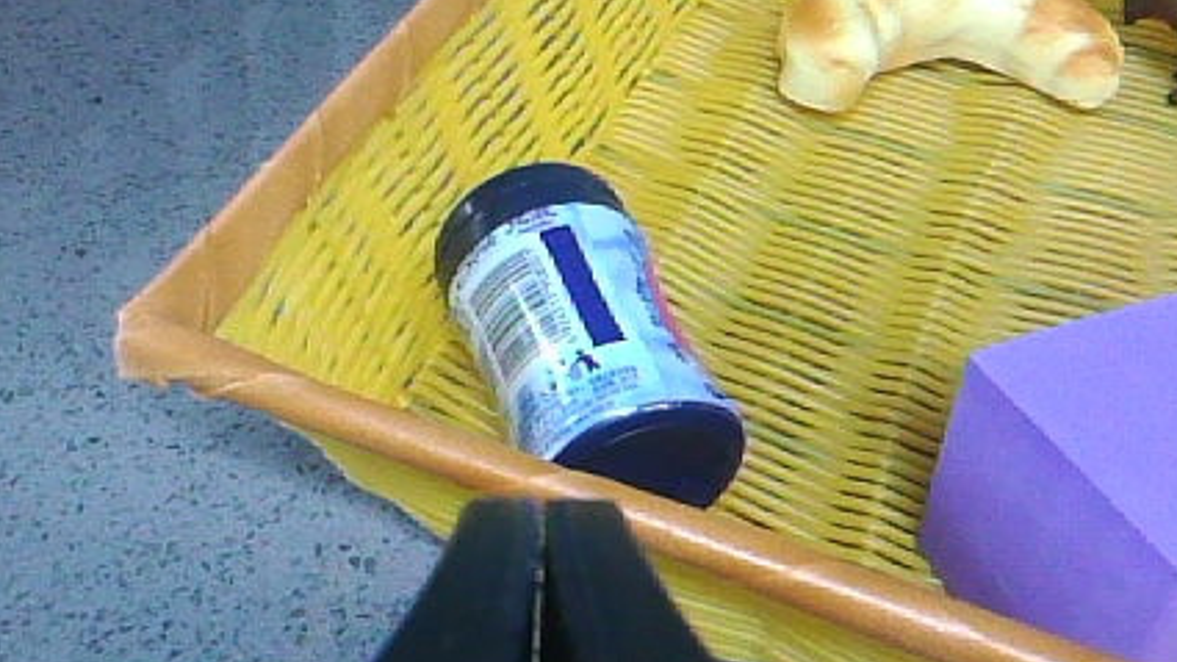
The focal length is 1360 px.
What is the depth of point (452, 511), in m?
0.247
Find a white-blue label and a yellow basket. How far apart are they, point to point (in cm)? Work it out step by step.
White-blue label: pixel (582, 333), depth ≈ 26.6 cm
Yellow basket: pixel (522, 458), depth ≈ 21.9 cm
Difference across the image ≈ 2.1 cm
Depth difference = 26.6 - 21.9 = 4.7 cm
Total distance = √(difference across the image² + depth difference²) = √(2.1² + 4.7²) = 5.1 cm
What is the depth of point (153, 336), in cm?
23.0
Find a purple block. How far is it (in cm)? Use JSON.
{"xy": [1170, 477], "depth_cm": 24.4}
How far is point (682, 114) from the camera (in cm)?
41.9
